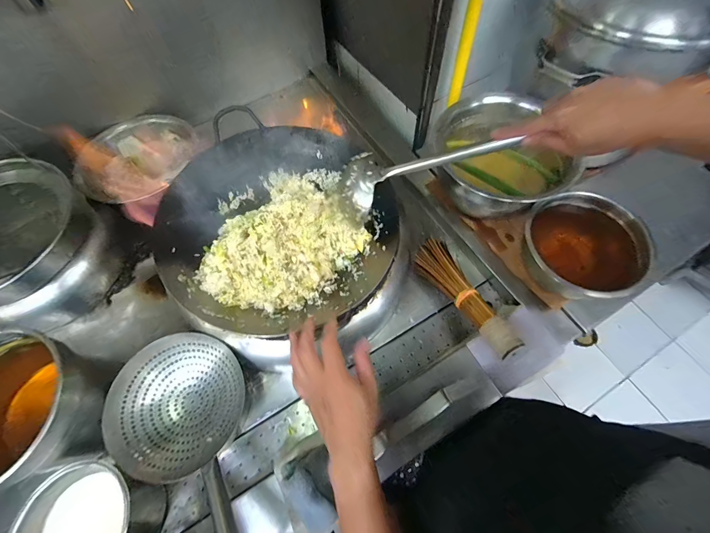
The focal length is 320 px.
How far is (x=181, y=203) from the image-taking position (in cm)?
63.4

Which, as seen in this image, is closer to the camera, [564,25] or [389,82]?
[564,25]

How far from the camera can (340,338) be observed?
67.0 centimetres

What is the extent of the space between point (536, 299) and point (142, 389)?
0.80 metres

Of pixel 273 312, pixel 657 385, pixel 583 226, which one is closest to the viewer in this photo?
pixel 273 312

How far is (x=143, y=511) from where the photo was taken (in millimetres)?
529

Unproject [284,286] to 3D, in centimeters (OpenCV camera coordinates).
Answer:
(-13.2, 3.7, 59.9)

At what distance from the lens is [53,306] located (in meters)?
0.74

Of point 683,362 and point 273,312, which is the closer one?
point 273,312

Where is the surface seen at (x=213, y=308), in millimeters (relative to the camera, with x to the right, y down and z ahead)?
(-247, 73, 551)

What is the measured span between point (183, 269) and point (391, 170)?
423 millimetres

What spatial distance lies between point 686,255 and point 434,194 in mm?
1348

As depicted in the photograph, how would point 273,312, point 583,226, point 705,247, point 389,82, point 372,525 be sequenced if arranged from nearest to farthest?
1. point 372,525
2. point 273,312
3. point 583,226
4. point 389,82
5. point 705,247

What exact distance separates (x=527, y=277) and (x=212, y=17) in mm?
1118

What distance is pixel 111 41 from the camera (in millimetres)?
837

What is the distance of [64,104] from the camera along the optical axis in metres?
0.82

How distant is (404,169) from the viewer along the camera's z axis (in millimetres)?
539

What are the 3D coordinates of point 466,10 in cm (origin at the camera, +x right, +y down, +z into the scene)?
(22.9, -52.2, 64.8)

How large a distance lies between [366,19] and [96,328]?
3.389 feet

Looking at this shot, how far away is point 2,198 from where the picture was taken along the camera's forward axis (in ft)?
2.22

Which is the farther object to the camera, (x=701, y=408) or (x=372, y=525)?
(x=701, y=408)

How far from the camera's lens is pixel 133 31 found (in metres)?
0.86

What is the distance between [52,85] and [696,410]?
8.275 ft
